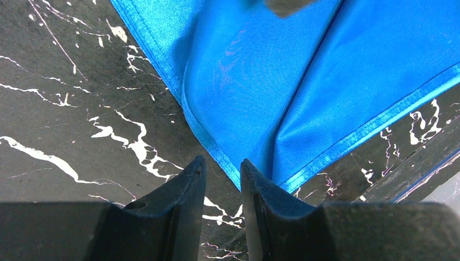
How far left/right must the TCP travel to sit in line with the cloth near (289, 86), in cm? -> 5.0 cm to the right.
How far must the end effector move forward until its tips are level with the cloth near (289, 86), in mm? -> 55 mm.
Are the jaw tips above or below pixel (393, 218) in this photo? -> Above.
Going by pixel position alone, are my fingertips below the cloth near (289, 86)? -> Yes.
